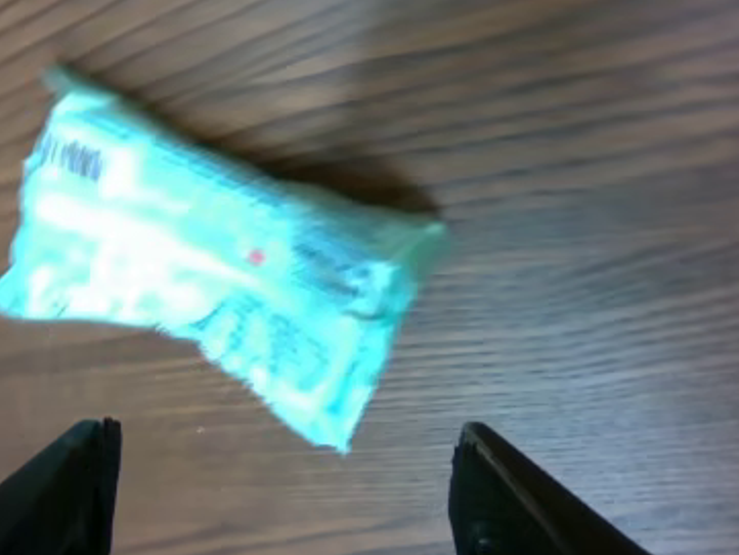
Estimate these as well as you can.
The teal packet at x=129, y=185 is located 107 mm from the end effector's fingertips.
